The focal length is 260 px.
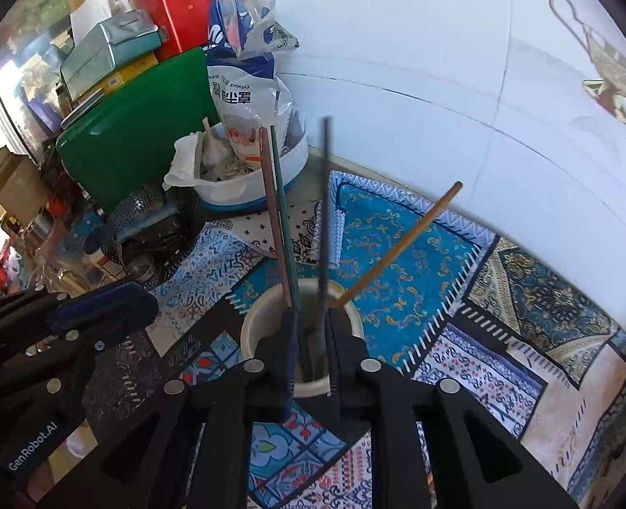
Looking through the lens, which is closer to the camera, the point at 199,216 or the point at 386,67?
the point at 386,67

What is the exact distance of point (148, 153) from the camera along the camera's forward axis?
0.30 meters

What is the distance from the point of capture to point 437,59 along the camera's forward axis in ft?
0.50

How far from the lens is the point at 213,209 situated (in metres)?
0.30

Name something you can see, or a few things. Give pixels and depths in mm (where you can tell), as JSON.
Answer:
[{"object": "tan wooden chopstick", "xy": [402, 245]}, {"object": "dark chopstick", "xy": [325, 211]}, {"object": "cream ceramic cup", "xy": [254, 324], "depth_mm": 180}]

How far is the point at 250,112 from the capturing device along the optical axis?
0.743ft

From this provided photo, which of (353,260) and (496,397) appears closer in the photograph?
(496,397)

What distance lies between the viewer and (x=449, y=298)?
25.1 centimetres

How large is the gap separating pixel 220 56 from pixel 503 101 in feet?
0.85

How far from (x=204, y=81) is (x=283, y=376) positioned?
402 millimetres

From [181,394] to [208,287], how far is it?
0.849 ft

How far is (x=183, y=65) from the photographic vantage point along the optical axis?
25.9 centimetres

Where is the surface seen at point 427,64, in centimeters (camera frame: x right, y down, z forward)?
(10.1, -16.6, 16.2)

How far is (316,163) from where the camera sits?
1.199ft

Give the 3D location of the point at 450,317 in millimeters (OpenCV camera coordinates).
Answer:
(146, 67, 240)

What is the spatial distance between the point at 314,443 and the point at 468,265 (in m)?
0.26

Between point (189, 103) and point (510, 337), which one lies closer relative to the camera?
point (510, 337)

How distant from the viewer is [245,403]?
0.198 feet
